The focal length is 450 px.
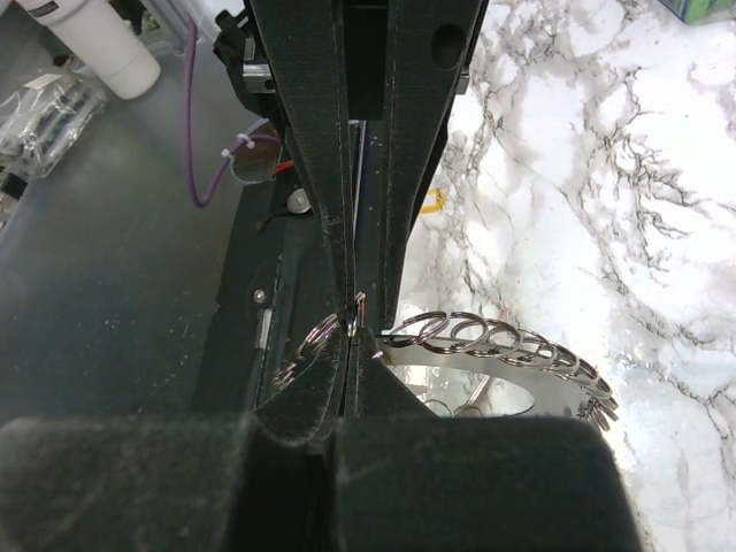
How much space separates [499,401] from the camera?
29.7cm

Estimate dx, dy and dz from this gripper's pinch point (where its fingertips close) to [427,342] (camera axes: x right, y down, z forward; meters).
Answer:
(0.025, 0.002, 0.004)

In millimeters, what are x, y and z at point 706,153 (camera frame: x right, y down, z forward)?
(248, -92, 329)

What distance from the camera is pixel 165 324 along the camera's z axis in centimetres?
42.5

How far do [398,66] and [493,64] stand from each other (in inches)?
15.47

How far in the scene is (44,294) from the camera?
50.9cm

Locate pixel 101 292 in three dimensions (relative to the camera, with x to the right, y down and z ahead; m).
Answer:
(-0.287, 0.015, 0.477)

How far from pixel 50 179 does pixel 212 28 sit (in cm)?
42.7

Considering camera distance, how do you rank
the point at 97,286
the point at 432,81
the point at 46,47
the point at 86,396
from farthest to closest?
the point at 46,47, the point at 97,286, the point at 86,396, the point at 432,81

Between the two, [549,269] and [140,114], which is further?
[140,114]

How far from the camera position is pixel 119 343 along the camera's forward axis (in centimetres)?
43.4

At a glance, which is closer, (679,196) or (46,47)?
(679,196)

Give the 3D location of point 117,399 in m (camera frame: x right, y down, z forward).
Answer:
(-0.227, 0.109, 0.401)

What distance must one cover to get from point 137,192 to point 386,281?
0.509m

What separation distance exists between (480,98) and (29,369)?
0.529 m

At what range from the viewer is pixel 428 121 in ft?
0.366

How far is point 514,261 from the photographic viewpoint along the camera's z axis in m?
0.340

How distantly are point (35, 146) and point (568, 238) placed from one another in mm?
672

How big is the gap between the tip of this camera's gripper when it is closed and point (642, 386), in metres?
0.217

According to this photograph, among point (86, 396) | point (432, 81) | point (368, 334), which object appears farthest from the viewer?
point (86, 396)

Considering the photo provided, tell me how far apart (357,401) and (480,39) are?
1.590 ft

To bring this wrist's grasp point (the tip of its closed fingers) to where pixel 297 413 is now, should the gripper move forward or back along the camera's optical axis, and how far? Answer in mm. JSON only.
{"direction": "back", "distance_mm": 69}

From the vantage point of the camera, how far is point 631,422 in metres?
0.267

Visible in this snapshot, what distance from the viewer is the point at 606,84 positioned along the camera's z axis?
38.8cm

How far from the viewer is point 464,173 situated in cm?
39.5

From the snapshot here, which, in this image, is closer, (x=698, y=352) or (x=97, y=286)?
(x=698, y=352)

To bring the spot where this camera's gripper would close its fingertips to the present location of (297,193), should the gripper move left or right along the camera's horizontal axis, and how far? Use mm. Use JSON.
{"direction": "left", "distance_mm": 66}
